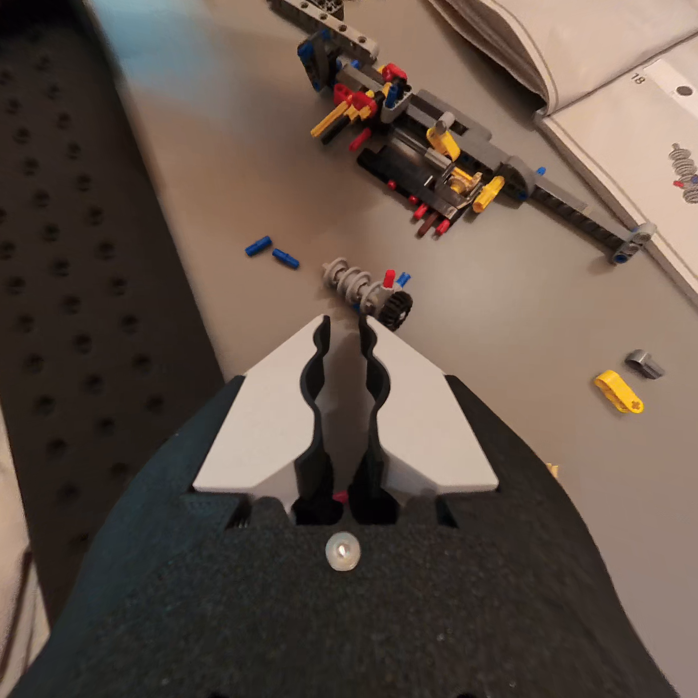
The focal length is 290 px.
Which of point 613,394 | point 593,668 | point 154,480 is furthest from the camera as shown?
point 613,394

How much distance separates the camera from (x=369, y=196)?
179 millimetres

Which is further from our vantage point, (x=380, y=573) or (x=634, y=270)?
(x=634, y=270)

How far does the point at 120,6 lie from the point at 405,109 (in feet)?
0.723

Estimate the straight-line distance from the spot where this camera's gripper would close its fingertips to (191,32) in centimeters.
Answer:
23.6

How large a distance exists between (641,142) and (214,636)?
0.291 metres

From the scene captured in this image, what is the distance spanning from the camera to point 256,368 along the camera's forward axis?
9.9cm

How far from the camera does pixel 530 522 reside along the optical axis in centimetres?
5.7

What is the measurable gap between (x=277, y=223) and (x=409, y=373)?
13.2 centimetres

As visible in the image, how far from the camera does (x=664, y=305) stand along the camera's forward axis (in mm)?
165

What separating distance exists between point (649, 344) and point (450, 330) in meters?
0.108

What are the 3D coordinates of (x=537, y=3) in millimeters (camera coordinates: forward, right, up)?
(182, 118, 215)

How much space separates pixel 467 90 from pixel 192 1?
0.667 feet

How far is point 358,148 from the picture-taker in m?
0.185

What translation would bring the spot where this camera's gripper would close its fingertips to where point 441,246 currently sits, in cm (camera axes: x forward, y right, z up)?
(2.1, 5.5, 4.5)

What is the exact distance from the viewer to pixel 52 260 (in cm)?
14.9

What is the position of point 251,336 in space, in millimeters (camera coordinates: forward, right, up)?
(164, -54, 7)

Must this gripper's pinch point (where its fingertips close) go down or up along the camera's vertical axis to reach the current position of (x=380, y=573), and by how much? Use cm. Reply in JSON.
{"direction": "down", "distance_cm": 5.1}

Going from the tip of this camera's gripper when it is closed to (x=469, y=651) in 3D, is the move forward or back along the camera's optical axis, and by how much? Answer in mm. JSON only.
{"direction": "back", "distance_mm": 113}

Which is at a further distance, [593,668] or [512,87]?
[512,87]

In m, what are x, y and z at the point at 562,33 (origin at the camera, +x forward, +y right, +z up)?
(0.176, 0.128, 0.190)

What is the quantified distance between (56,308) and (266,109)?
17.0 cm

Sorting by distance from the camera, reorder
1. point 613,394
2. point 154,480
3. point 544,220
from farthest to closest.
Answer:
point 544,220
point 613,394
point 154,480

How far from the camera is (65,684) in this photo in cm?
3.7

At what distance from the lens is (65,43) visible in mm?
175

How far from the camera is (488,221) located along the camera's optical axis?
0.576ft
